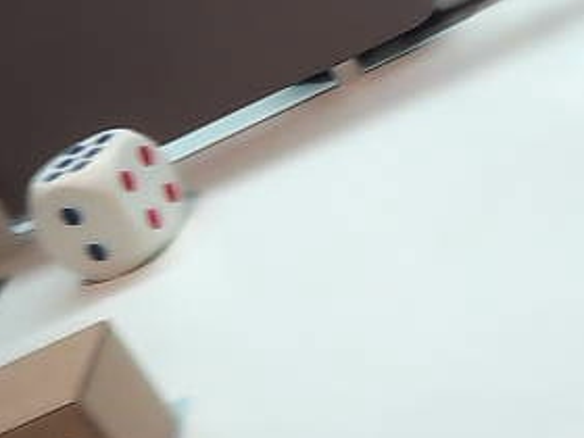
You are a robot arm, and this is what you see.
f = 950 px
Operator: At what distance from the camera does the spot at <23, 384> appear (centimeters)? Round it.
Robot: 44 cm
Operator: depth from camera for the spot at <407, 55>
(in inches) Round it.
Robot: 30 in
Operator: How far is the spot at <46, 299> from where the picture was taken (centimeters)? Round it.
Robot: 71 cm
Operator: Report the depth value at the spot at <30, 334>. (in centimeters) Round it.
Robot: 67 cm
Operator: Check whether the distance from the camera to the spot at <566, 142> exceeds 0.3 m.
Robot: Yes
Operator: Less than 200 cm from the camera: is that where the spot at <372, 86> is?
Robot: Yes
